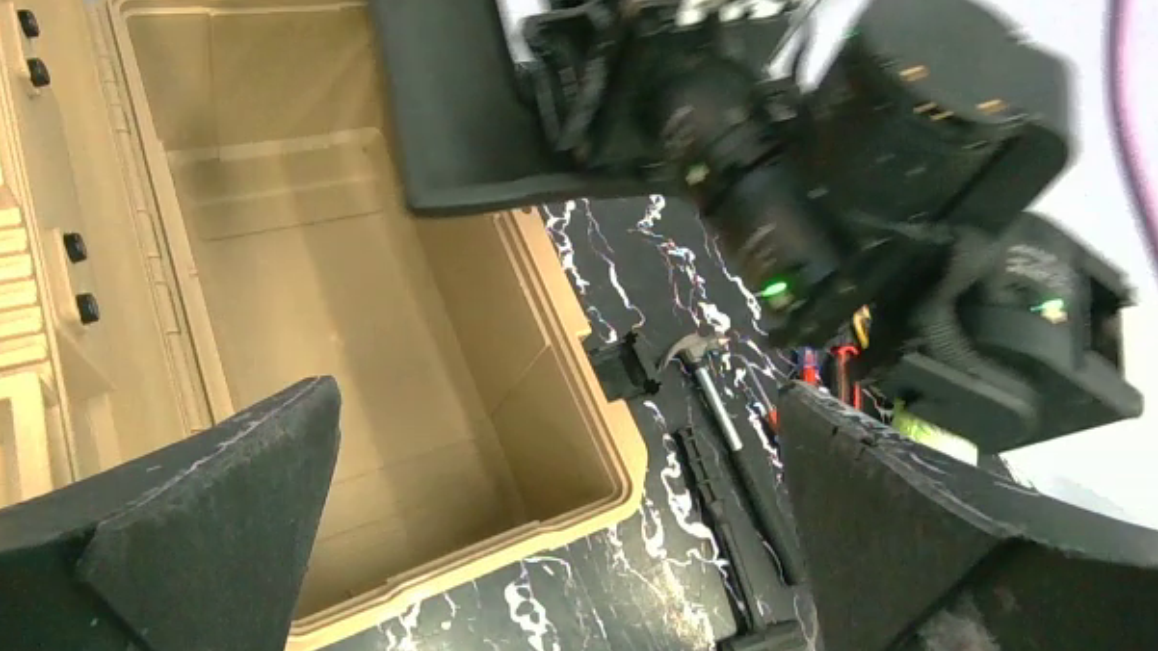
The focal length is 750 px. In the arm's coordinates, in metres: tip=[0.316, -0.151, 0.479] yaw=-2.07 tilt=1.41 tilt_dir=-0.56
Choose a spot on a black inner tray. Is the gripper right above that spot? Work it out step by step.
Black inner tray: at (473, 155)
Where the gripper would land: (365, 601)
Offset right in the image ~ 0.010 m
Offset up in the image ~ 0.196 m
Image right, in the arm's axes = (cos(yaw), sin(yaw)) = (cos(-2.07), sin(-2.07)) = (-0.479, -0.878)
Image up, in the arm's axes = (-sin(yaw), cos(yaw)) = (0.878, -0.479)
Move = offset right * image right + offset up * image up = 0.010 * (-0.479, -0.878) + 0.196 * (0.878, -0.479) = (0.167, -0.103) m
New position = tip + move = (0.316, -0.151) + (0.167, -0.103) = (0.483, -0.254) m
Distance to move = sqrt(0.167**2 + (-0.103)**2) = 0.196 m
Lined up (within 0.02 m)? 0.196 >= 0.02, so no
